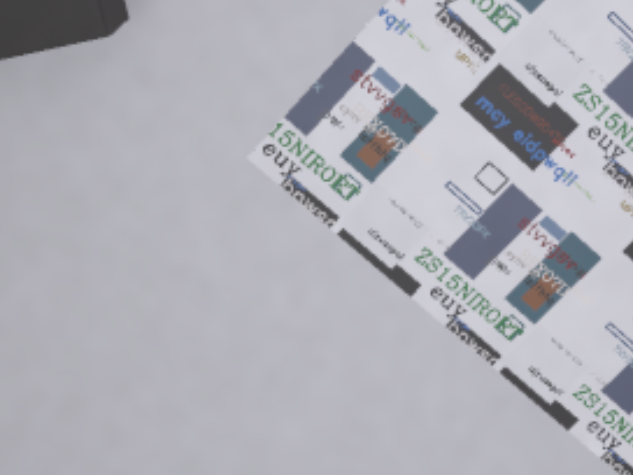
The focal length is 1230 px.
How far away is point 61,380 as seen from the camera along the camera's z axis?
42.5 centimetres

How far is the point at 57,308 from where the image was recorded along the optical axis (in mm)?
417

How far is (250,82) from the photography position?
39.0 centimetres

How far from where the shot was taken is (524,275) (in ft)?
1.340

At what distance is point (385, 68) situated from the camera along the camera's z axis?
387 mm
